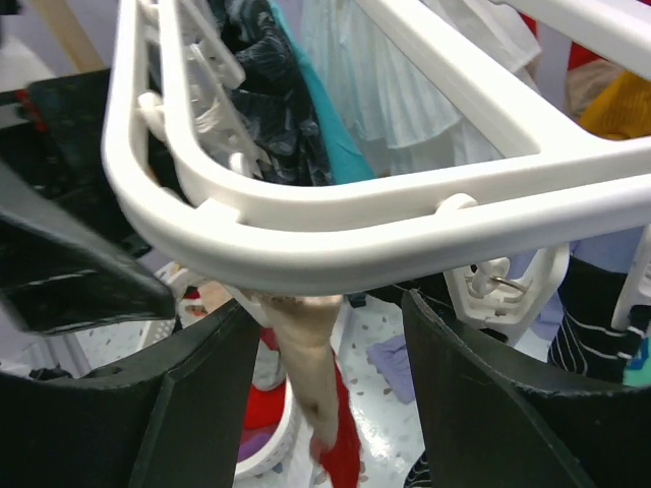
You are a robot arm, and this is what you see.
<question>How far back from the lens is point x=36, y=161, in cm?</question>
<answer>Roughly 18.8cm from the viewpoint.</answer>
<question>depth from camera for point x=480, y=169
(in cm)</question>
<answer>That's 8.7cm.</answer>
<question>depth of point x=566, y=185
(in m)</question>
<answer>Around 0.093m.</answer>
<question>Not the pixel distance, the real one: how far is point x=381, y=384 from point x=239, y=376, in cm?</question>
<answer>Straight line: 46.2cm.</answer>
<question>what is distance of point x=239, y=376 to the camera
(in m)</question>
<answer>It's 0.117m away.</answer>
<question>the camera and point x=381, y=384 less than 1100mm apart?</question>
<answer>yes</answer>
